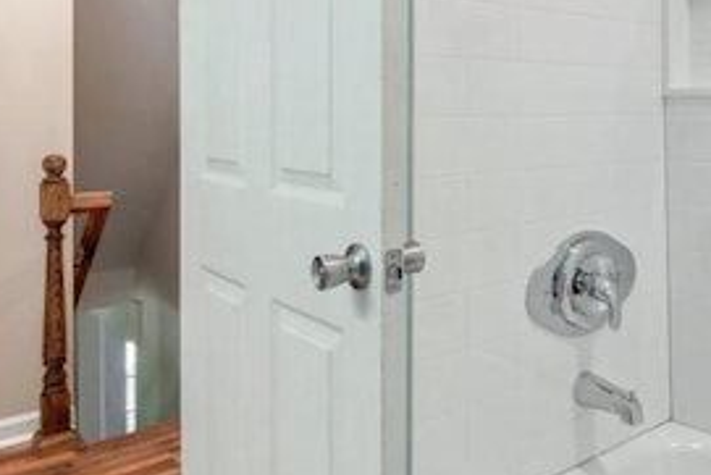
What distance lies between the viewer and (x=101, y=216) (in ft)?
10.8

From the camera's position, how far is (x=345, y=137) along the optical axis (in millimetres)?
1145

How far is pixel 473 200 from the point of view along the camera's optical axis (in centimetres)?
149

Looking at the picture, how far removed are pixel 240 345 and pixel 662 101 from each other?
1.15 m

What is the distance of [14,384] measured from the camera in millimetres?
3248

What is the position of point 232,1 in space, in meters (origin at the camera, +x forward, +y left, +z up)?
(1.48, 0.23, 0.47)

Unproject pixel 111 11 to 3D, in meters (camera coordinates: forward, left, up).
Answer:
(3.57, 1.08, 1.05)

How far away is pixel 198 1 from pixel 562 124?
2.73 ft

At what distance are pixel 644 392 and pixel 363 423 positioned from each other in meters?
0.98

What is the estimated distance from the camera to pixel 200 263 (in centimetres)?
175

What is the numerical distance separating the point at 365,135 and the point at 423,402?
2.03ft

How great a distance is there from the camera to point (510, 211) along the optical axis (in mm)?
1545

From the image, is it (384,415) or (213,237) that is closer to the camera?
(384,415)

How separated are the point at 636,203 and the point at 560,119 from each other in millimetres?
348

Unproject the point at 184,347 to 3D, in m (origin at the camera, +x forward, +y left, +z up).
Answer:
(1.85, 0.36, -0.23)

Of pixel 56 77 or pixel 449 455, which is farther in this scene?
pixel 56 77

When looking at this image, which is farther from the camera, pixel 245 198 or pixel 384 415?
pixel 245 198

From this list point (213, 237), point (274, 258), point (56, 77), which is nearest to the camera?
point (274, 258)

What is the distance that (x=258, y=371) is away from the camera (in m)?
1.50

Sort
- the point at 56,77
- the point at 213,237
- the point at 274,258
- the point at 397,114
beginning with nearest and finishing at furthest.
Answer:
the point at 397,114
the point at 274,258
the point at 213,237
the point at 56,77

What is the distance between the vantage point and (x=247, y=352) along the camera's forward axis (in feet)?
5.04

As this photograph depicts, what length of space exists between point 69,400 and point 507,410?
2.14 meters

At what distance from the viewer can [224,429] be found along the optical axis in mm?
1657
